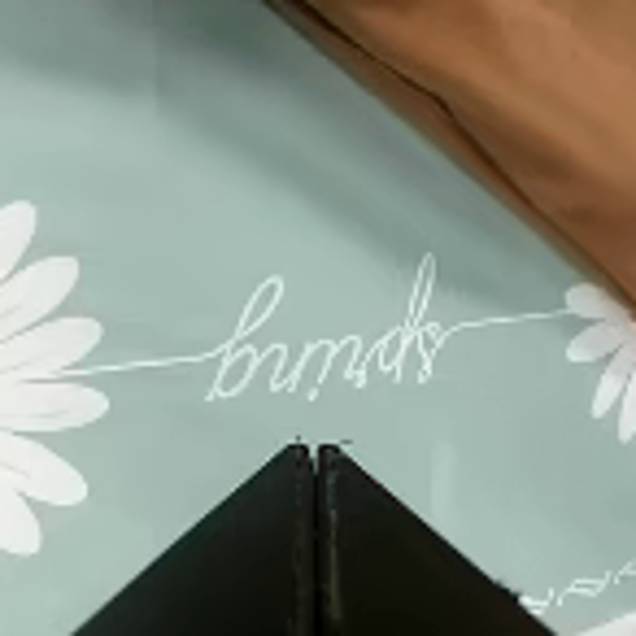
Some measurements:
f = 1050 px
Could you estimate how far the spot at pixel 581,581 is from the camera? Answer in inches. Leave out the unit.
16.6
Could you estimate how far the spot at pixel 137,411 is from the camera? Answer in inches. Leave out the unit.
12.0
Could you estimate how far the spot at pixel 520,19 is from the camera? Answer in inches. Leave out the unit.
14.3
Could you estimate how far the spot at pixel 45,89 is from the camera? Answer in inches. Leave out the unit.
11.2
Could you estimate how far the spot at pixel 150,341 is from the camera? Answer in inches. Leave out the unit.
12.1
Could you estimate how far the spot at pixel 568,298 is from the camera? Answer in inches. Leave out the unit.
16.1
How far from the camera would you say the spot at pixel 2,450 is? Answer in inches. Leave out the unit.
11.2
